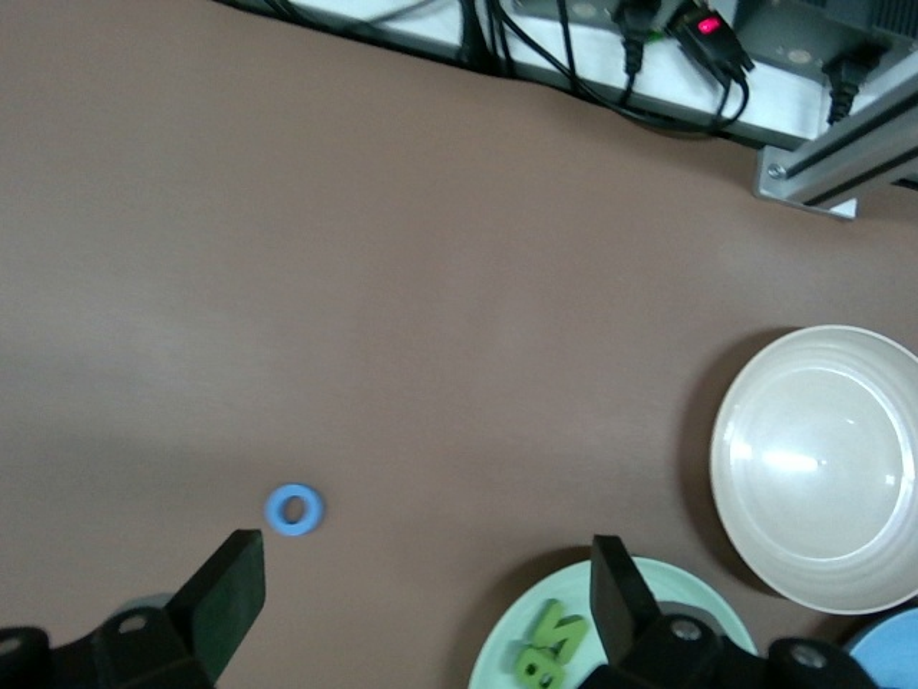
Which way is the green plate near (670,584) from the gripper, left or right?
The green plate near (670,584)? right.
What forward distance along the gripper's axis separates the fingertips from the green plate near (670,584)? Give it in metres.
0.192 metres more.
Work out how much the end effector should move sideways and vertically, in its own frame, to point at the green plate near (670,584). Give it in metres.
It's 0.147 metres to the right and 0.109 metres down in the gripper's frame.
